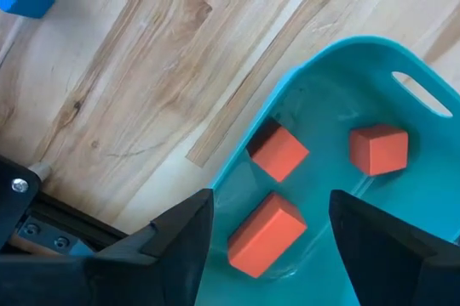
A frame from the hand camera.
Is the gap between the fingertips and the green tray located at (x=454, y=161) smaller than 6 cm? Nope
